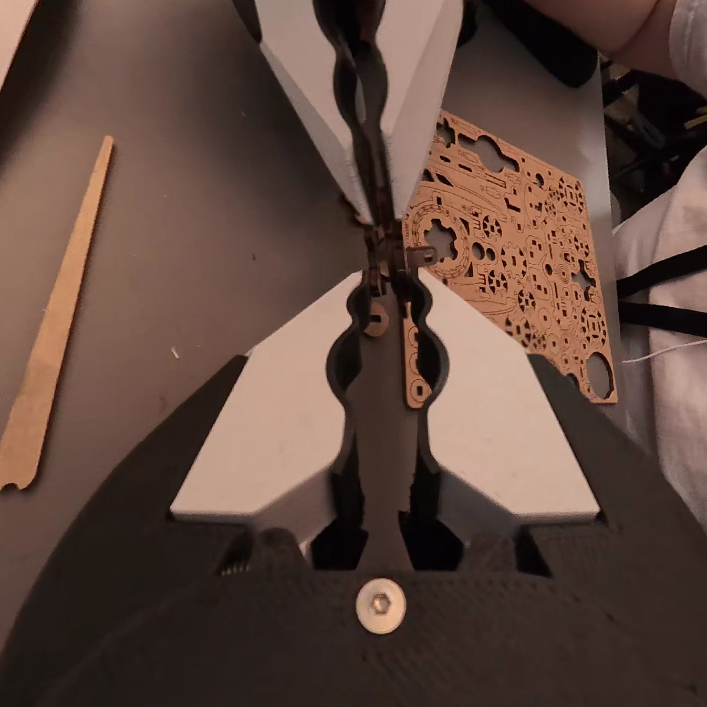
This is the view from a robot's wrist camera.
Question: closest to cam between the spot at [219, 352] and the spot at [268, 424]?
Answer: spot at [268, 424]

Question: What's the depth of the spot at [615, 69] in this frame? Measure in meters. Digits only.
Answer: 0.823

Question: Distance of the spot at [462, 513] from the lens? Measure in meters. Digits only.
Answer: 0.071

